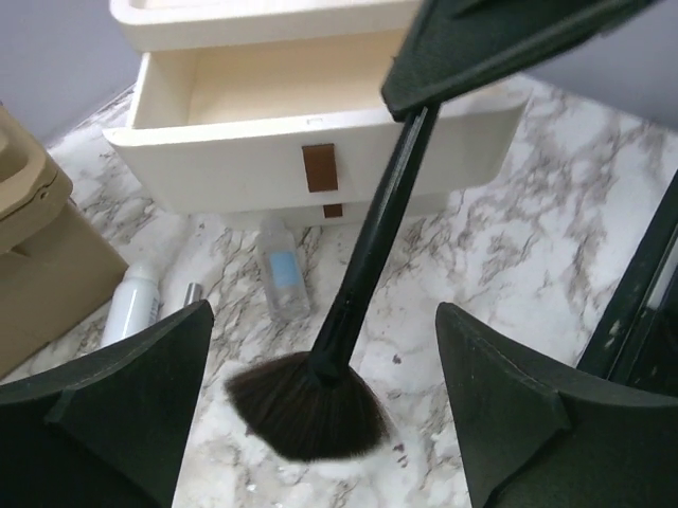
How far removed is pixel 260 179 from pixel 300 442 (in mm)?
176

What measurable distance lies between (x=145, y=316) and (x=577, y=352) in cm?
42.4

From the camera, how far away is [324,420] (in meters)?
0.170

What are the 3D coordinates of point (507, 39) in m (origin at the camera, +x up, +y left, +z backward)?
(0.074, -0.056, -0.139)

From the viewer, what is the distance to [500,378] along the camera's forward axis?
0.089m

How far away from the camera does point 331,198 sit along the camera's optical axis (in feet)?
0.992

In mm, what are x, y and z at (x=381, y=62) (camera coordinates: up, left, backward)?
(177, -35, -372)

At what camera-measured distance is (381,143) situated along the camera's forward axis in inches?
10.23

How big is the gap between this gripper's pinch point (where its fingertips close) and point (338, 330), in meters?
0.020

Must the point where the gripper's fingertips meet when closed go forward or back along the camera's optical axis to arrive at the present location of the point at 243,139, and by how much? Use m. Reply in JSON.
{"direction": "forward", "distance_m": 0.101}

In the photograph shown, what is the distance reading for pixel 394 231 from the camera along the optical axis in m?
0.159

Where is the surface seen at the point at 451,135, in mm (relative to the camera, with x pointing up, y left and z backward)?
(78, -69, -262)

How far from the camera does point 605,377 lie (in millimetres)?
385

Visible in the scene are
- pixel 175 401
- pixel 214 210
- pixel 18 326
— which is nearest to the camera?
pixel 175 401

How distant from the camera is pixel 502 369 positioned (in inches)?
3.45

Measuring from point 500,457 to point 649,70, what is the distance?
2.045 feet

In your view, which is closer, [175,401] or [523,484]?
[523,484]

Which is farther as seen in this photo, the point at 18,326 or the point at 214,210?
the point at 18,326

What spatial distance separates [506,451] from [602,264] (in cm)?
43.2

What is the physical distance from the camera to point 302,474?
36.0cm

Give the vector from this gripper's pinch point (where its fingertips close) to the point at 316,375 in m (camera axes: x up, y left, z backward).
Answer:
(-0.029, 0.004, -0.020)

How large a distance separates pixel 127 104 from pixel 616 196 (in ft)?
2.226

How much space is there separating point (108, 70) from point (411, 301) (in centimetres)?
56.1

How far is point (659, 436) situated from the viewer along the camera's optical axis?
48mm

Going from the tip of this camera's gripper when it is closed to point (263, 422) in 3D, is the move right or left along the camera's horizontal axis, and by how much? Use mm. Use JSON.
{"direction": "left", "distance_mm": 27}

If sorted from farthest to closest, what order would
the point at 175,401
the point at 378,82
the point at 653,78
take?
the point at 653,78 → the point at 378,82 → the point at 175,401

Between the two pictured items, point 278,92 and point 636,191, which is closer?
point 278,92
